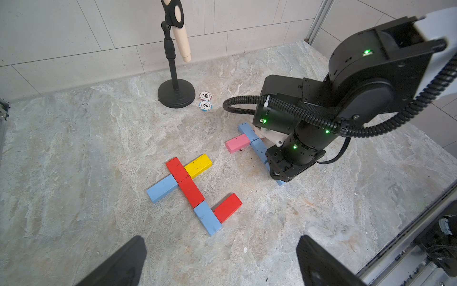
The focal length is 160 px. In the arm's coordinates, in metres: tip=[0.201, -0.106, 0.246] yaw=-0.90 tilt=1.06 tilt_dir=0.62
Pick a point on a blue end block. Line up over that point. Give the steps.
Blue end block: at (207, 217)
Spot straight below the gripper: (210, 255)
Gap right in the picture ~ -0.008 m
Gap up in the picture ~ 0.061 m
Picture right, in the arm's axes = (cos(yaw), sin(yaw)) = (cos(-0.90), sin(-0.90)) = (0.622, -0.783)
Picture up, in the arm's axes = (-sin(yaw), cos(yaw)) = (0.783, 0.622)
Move = gap right * picture right + gap up * picture up = -0.008 * (0.622, -0.783) + 0.061 * (0.783, 0.622) = (0.043, 0.044) m
Goal = tip + move = (0.201, -0.106) + (0.043, 0.044) = (0.244, -0.062) m
Distance to move = sqrt(0.043**2 + 0.044**2) = 0.062 m
Lined up to begin with (within 0.02 m)? 0.062 >= 0.02, so no
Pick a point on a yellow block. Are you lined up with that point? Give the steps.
Yellow block: at (202, 163)
Spot straight below the gripper: (210, 255)
Gap right in the picture ~ -0.025 m
Gap up in the picture ~ 0.173 m
Picture right, in the arm's axes = (cos(yaw), sin(yaw)) = (cos(-0.90), sin(-0.90)) = (0.622, -0.783)
Picture up, in the arm's axes = (-sin(yaw), cos(yaw)) = (0.783, 0.622)
Move = gap right * picture right + gap up * picture up = -0.025 * (0.622, -0.783) + 0.173 * (0.783, 0.622) = (0.120, 0.127) m
Goal = tip + move = (0.201, -0.106) + (0.120, 0.127) = (0.321, 0.021) m
Distance to move = sqrt(0.120**2 + 0.127**2) = 0.175 m
Lined up (within 0.02 m)? 0.175 >= 0.02, so no
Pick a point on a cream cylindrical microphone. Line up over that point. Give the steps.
Cream cylindrical microphone: at (180, 33)
Spot straight below the gripper: (210, 255)
Gap right in the picture ~ -0.094 m
Gap up in the picture ~ 0.429 m
Picture right, in the arm's axes = (cos(yaw), sin(yaw)) = (cos(-0.90), sin(-0.90)) = (0.622, -0.783)
Picture up, in the arm's axes = (-sin(yaw), cos(yaw)) = (0.783, 0.622)
Move = gap right * picture right + gap up * picture up = -0.094 * (0.622, -0.783) + 0.429 * (0.783, 0.622) = (0.277, 0.340) m
Goal = tip + move = (0.201, -0.106) + (0.277, 0.340) = (0.478, 0.234) m
Distance to move = sqrt(0.277**2 + 0.340**2) = 0.439 m
Lined up to begin with (within 0.02 m)? 0.439 >= 0.02, so no
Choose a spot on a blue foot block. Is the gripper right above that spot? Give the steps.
Blue foot block: at (245, 128)
Spot straight below the gripper: (210, 255)
Gap right in the picture ~ 0.087 m
Gap up in the picture ~ 0.280 m
Picture right, in the arm's axes = (cos(yaw), sin(yaw)) = (cos(-0.90), sin(-0.90)) = (0.622, -0.783)
Picture up, in the arm's axes = (-sin(yaw), cos(yaw)) = (0.783, 0.622)
Move = gap right * picture right + gap up * picture up = 0.087 * (0.622, -0.783) + 0.280 * (0.783, 0.622) = (0.273, 0.106) m
Goal = tip + move = (0.201, -0.106) + (0.273, 0.106) = (0.474, 0.000) m
Distance to move = sqrt(0.273**2 + 0.106**2) = 0.293 m
Lined up (within 0.02 m)? 0.293 >= 0.02, so no
